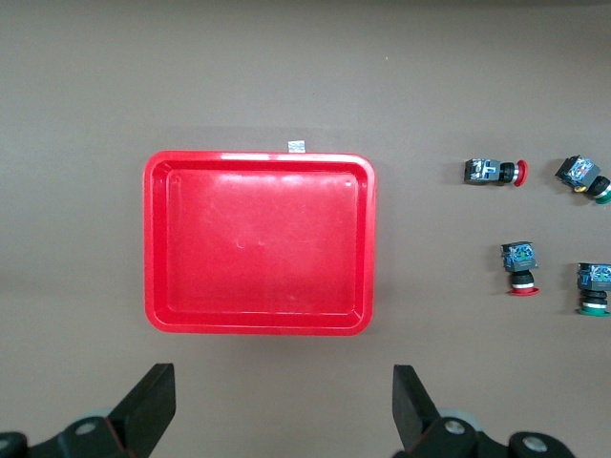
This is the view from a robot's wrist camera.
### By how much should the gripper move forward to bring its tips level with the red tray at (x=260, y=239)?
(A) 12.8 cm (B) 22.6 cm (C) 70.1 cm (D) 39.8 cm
D

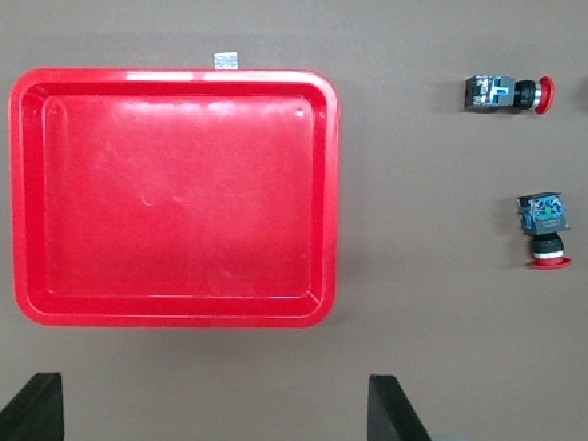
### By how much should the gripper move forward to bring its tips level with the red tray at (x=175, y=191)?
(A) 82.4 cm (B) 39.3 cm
B

